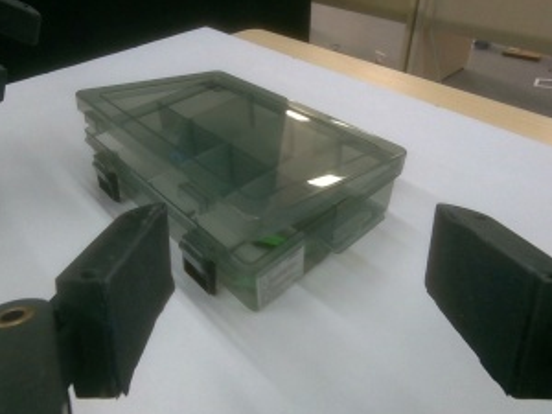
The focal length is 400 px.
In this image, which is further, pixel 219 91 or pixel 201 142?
pixel 219 91

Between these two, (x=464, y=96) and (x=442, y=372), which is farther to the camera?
(x=464, y=96)

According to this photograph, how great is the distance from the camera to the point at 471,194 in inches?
11.58

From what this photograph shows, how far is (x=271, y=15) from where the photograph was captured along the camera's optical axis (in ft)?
3.964

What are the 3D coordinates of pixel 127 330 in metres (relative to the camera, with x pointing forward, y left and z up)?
(0.073, 0.027, -0.023)

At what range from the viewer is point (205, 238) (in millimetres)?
212

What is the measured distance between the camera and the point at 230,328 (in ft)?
0.700

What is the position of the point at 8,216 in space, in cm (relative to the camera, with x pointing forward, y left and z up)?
(28.2, 19.3, -0.7)

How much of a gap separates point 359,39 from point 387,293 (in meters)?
2.415

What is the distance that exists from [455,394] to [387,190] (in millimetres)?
123

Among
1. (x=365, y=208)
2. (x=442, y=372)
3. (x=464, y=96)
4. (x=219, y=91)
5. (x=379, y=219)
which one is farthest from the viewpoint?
(x=464, y=96)

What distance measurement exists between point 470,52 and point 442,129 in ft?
6.673

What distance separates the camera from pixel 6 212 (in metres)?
0.284

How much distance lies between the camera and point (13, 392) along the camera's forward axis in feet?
0.157

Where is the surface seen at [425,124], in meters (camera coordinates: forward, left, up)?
(0.370, -0.138, 0.076)

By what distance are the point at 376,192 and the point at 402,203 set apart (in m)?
0.048

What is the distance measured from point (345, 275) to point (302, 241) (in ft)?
0.138

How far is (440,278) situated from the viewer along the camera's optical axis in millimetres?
97

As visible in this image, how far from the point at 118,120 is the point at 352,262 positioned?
18.7cm

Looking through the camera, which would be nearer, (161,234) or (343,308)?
(161,234)

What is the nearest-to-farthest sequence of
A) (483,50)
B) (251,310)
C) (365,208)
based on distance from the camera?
(251,310) → (365,208) → (483,50)

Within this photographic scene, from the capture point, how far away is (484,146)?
1.118ft

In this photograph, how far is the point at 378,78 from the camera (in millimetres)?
505
